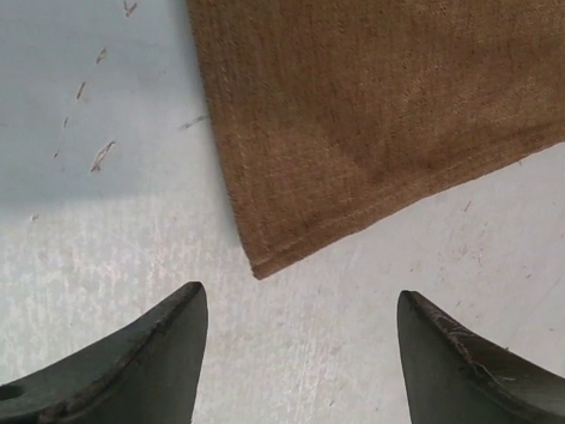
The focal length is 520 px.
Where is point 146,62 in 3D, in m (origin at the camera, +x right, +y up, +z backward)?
(-0.040, 0.044, -0.156)

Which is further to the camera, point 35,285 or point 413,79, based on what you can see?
point 413,79

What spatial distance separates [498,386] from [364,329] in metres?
0.181

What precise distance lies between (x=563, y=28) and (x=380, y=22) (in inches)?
4.13

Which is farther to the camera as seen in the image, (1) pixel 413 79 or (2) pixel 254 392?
(2) pixel 254 392

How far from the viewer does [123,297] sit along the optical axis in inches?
7.18

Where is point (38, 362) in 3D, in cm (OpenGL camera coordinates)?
(-8.3, -5.1, -17.6)

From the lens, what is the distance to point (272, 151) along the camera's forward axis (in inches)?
7.08

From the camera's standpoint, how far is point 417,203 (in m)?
0.233

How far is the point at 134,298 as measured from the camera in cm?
18.4

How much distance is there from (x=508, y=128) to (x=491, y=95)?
23 mm

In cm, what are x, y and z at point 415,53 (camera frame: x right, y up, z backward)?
(5.0, 5.9, -19.4)

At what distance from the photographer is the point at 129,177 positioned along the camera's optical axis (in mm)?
167

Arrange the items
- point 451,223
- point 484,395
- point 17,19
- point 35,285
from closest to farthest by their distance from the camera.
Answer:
point 484,395 < point 17,19 < point 35,285 < point 451,223

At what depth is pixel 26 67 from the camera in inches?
5.58

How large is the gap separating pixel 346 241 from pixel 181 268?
7.4 cm

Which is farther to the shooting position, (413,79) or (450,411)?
(413,79)

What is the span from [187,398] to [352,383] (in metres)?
0.162

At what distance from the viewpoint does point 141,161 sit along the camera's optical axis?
6.56 inches

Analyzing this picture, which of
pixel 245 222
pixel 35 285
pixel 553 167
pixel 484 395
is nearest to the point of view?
pixel 484 395

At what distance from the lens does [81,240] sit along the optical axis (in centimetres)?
16.7

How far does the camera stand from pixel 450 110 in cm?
21.3
